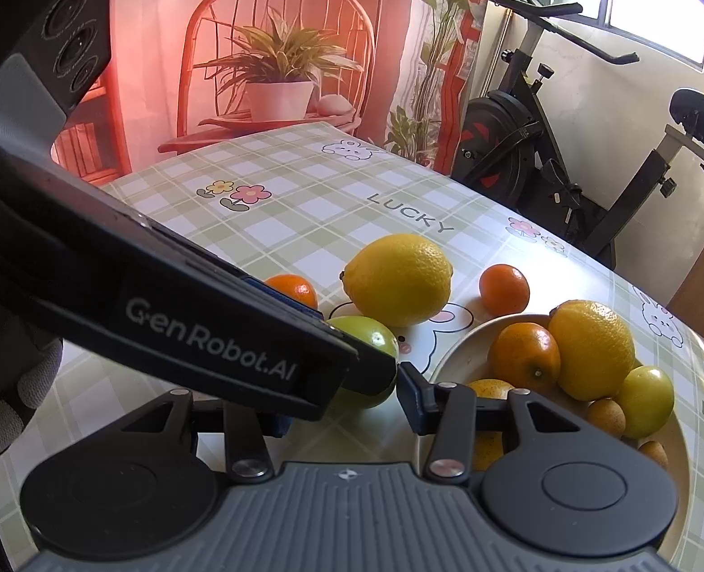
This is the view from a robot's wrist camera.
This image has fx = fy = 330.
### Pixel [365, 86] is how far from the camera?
64.5 cm

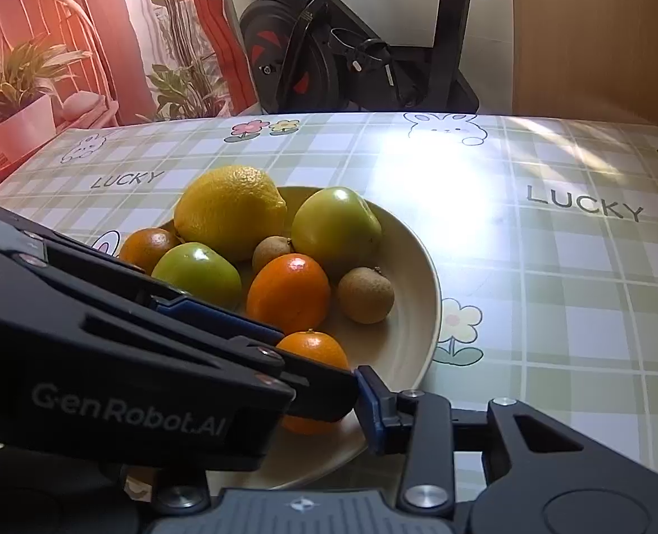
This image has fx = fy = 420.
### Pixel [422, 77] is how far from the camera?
90.0 cm

